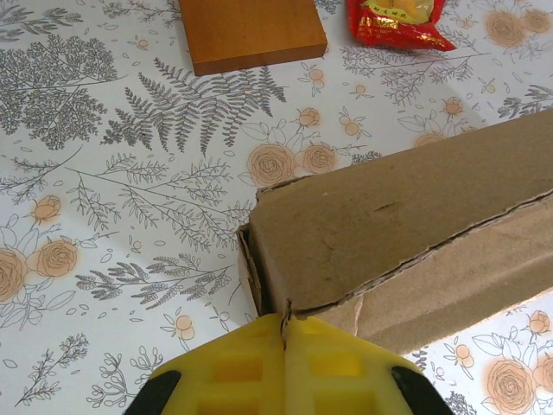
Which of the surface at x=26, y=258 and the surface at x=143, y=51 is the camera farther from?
The surface at x=143, y=51
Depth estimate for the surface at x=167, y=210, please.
26.1 centimeters
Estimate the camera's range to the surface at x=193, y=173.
27.1 centimeters
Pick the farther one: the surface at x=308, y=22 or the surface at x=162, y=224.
The surface at x=308, y=22
